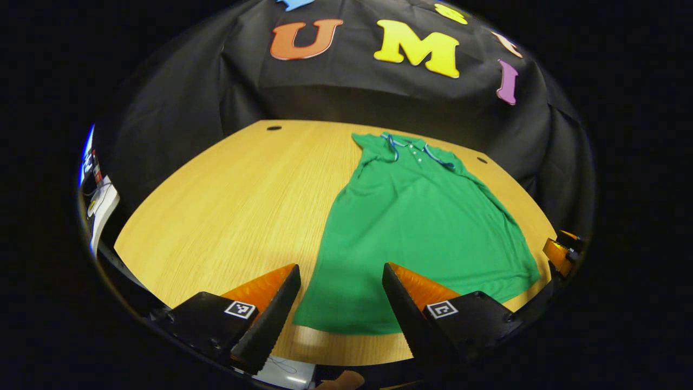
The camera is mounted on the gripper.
> How far apart, point to point, are the spot at (240, 222) and the black cloth wall @ (335, 92) (cm)?
The spot at (240, 222) and the black cloth wall @ (335, 92) are 59.3 centimetres apart.
> Is the spot at (291, 163) farther from the camera than the green polo shirt @ (417, 227), or is it the other way around?
Of the spot at (291, 163) and the green polo shirt @ (417, 227), the camera is farther from the spot at (291, 163).
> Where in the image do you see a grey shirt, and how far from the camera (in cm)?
I'd need a view that shows the grey shirt, and this one doesn't.
